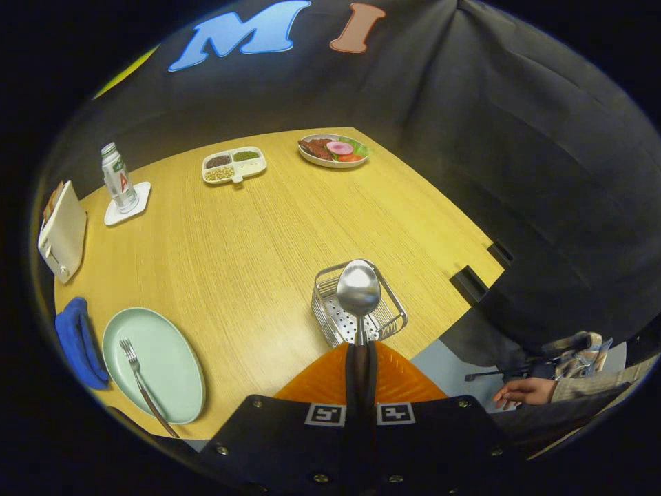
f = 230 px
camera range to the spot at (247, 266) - 34.6 cm
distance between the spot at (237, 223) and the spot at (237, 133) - 52.9 cm
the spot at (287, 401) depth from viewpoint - 6.6 cm
